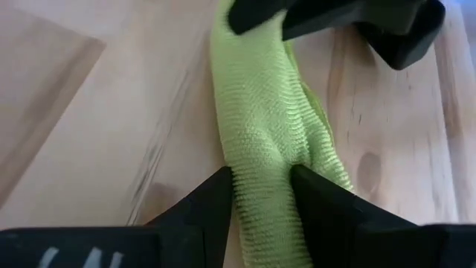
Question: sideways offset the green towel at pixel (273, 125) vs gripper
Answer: 0.4 cm to the right

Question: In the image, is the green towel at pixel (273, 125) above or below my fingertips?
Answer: above

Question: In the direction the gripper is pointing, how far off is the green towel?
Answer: 0.8 cm

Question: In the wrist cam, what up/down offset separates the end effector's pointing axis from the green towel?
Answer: 2.1 cm up

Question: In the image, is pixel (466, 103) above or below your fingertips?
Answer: above

